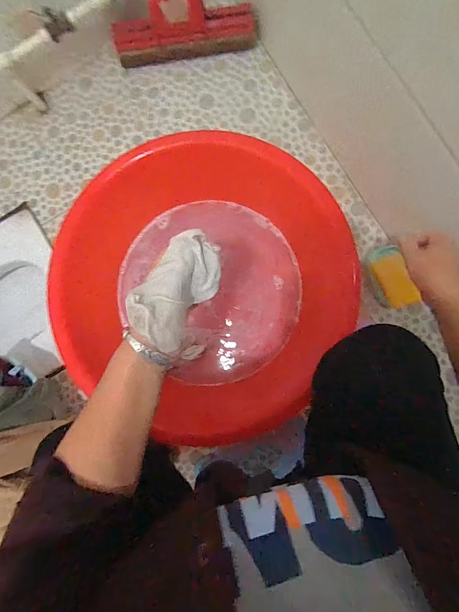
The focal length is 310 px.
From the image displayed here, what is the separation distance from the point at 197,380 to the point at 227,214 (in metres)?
0.38

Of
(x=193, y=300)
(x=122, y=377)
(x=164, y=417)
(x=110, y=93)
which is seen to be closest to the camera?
(x=122, y=377)

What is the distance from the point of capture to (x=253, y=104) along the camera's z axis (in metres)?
0.72

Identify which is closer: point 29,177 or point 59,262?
point 59,262

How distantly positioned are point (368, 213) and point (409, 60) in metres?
0.30

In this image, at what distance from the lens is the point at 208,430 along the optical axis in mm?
672

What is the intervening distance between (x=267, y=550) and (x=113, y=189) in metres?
0.60

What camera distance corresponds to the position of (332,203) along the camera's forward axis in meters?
0.54

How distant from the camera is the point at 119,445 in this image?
0.28 metres

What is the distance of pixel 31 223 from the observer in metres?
0.79

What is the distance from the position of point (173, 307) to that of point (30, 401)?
0.49 meters

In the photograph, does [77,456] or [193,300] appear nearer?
[77,456]

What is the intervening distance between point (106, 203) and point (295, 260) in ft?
1.34

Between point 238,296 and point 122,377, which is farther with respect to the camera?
point 238,296

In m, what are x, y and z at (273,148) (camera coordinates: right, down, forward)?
(0.077, -0.276, 0.542)

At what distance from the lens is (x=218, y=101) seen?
73.2 centimetres

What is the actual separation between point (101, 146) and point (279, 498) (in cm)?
82.4

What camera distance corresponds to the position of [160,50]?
0.70 metres

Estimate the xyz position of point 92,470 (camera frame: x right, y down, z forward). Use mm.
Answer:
(-115, 138, 260)

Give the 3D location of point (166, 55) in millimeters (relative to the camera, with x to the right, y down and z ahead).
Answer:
(-148, -585, 714)

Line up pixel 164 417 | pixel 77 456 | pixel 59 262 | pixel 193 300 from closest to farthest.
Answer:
pixel 77 456, pixel 193 300, pixel 59 262, pixel 164 417

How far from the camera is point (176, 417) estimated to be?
0.67 metres

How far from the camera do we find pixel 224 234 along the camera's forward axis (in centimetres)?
70.7
